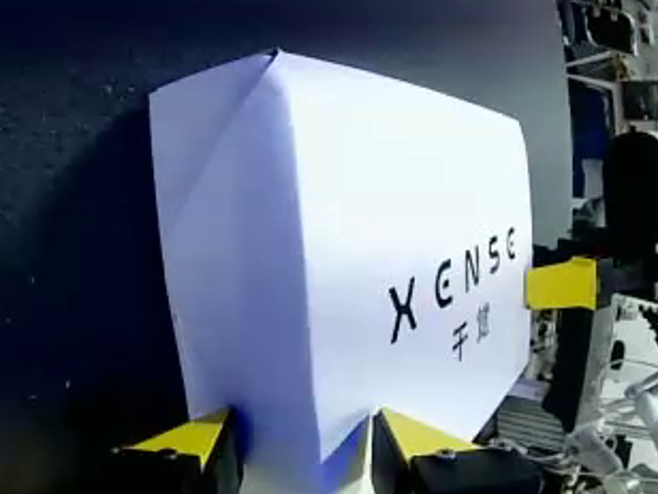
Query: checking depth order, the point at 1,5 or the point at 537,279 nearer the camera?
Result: The point at 1,5.
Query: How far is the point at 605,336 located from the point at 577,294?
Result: Around 1.590 m.
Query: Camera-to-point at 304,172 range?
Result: Around 0.090 m.
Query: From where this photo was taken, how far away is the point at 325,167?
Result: Around 0.095 m.
